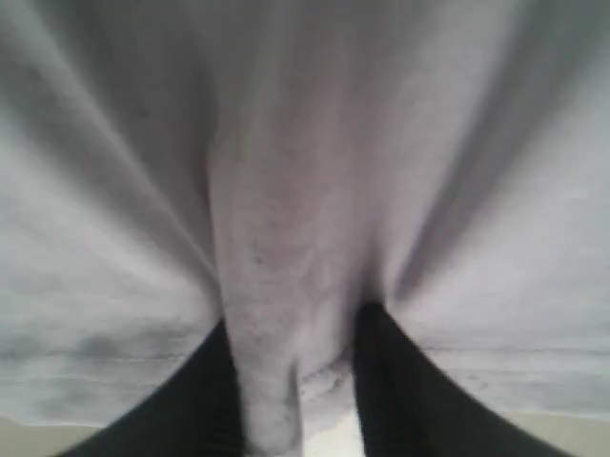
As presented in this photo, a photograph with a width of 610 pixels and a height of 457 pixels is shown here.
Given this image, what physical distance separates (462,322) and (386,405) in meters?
0.05

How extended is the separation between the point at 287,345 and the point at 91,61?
73 mm

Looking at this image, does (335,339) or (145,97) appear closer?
(145,97)

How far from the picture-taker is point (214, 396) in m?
0.08

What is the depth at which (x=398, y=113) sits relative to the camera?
0.09 m

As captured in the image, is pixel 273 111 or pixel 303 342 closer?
pixel 273 111

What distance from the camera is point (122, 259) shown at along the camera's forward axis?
11.5 centimetres

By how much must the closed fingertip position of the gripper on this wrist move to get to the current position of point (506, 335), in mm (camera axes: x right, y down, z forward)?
(53, 0, 8)

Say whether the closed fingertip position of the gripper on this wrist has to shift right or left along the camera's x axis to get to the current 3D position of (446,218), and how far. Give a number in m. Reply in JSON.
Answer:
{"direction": "right", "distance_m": 0.030}

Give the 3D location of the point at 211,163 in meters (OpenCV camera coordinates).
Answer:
(-0.019, -0.010, 0.098)

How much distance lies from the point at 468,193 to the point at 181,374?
68 mm

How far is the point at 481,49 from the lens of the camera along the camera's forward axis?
0.08 metres

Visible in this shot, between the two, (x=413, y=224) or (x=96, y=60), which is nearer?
(x=96, y=60)

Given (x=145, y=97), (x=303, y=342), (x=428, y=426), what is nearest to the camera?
(x=428, y=426)

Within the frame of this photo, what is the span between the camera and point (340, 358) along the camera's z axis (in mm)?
118

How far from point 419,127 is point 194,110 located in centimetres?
4.5

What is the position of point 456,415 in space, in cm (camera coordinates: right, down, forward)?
(2.3, 3.1, 7.1)

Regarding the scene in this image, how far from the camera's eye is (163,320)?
12.6 centimetres

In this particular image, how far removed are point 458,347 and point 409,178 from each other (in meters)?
0.06

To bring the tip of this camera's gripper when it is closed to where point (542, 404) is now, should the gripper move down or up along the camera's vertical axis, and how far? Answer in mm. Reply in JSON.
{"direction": "down", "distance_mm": 21}

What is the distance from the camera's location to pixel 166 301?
0.12 meters

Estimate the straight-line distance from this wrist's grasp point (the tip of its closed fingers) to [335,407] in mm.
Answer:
19

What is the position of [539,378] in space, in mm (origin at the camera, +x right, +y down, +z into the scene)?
(66, 47, 133)

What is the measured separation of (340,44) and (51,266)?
87 millimetres

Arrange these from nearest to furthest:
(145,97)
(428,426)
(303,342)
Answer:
(428,426) → (145,97) → (303,342)

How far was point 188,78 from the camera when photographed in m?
0.09

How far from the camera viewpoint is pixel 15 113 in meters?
0.09
